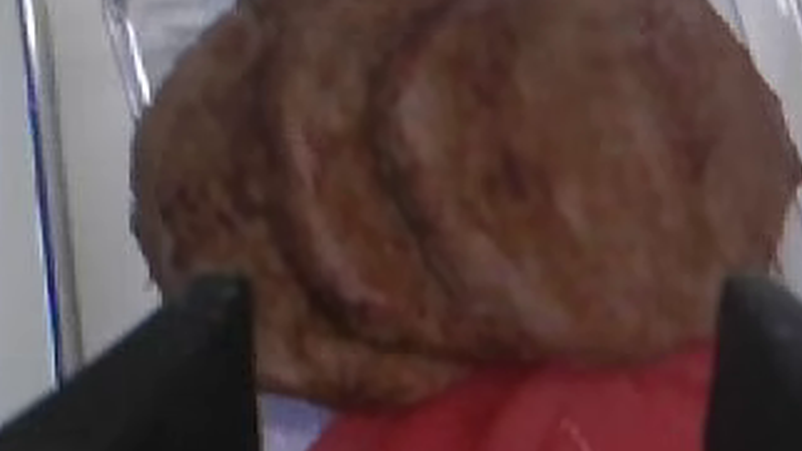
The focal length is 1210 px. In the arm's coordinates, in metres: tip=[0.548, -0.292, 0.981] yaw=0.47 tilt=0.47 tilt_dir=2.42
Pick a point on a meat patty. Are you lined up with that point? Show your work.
Meat patty: at (584, 140)
Going straight down, the gripper lands at: (585, 285)
Error right in the image ~ -0.001 m
Error up in the image ~ 0.027 m
Image right, in the arm's axes = (cos(yaw), sin(yaw)) = (cos(0.47), sin(0.47)) = (0.892, 0.453)
Image up, in the arm's axes = (-sin(yaw), cos(yaw)) = (-0.453, 0.892)
Move = error right * image right + error up * image up = -0.001 * (0.892, 0.453) + 0.027 * (-0.453, 0.892) = (-0.013, 0.024) m
Goal = tip + move = (0.548, -0.292) + (-0.013, 0.024) = (0.535, -0.268) m
Distance to move = sqrt((-0.013)**2 + 0.024**2) = 0.027 m
Lined up (within 0.02 m)? 0.027 >= 0.02, so no
